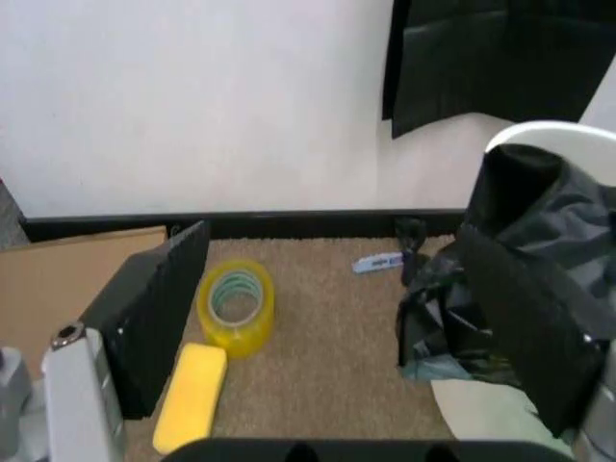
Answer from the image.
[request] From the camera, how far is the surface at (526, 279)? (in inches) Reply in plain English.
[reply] The camera sees the surface at (526, 279) at a depth of 3.5 inches.
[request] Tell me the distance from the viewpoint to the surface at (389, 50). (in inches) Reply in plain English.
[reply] The distance from the camera to the surface at (389, 50) is 16.9 inches.
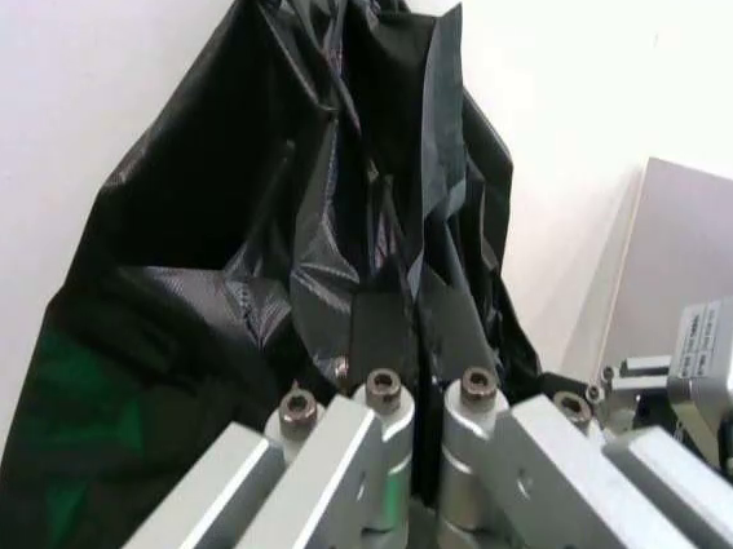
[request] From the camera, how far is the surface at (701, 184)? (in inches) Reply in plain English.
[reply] The camera sees the surface at (701, 184) at a depth of 21.9 inches.
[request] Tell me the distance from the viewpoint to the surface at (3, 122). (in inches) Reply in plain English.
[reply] The distance from the camera to the surface at (3, 122) is 10.1 inches.
